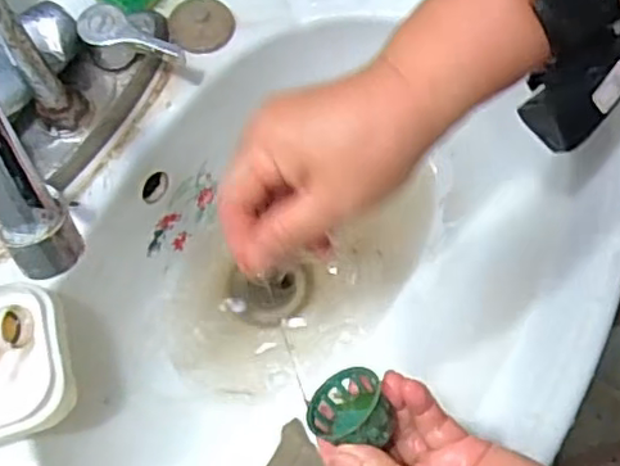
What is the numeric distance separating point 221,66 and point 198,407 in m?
0.23

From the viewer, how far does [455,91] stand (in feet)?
1.02

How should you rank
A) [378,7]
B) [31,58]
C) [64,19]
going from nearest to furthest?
[31,58] < [64,19] < [378,7]

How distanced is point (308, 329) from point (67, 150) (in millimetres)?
206

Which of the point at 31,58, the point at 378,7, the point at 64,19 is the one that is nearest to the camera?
the point at 31,58

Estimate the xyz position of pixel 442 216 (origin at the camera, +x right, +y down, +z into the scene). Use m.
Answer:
(0.096, -0.012, 0.532)

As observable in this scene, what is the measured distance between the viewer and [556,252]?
45.3 centimetres

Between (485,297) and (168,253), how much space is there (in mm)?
227

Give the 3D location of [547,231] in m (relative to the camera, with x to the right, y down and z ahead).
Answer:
(0.151, -0.001, 0.464)

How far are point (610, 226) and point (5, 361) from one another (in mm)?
356

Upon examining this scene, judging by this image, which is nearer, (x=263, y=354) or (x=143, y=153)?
(x=143, y=153)

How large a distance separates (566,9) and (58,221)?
222 millimetres

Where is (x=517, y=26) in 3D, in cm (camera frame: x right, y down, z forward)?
(8.8, -8.8, 30.6)

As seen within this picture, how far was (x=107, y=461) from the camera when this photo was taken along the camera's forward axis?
469 millimetres

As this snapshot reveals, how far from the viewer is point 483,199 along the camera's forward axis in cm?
51.2

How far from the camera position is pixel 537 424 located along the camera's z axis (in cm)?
40.2

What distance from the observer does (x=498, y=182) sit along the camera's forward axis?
50.9cm

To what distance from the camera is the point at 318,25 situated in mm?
508

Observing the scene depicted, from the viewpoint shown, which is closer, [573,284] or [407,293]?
[573,284]

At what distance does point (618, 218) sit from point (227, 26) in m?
0.28

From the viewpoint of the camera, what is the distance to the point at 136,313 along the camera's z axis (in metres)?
0.52

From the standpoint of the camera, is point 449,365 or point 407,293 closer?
point 449,365

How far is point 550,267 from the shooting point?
0.45 metres
